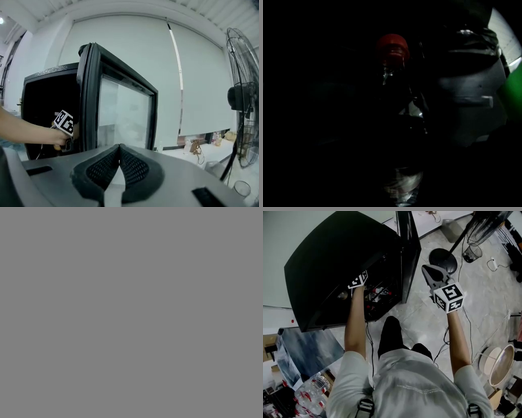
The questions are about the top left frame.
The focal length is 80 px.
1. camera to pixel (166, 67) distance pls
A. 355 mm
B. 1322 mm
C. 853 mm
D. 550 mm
C
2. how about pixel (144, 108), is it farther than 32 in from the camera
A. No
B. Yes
A
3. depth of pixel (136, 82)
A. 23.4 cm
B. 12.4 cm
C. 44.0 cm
A
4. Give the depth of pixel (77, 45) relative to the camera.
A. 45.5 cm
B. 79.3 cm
B
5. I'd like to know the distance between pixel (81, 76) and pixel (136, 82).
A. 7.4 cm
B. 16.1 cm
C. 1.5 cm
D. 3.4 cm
B
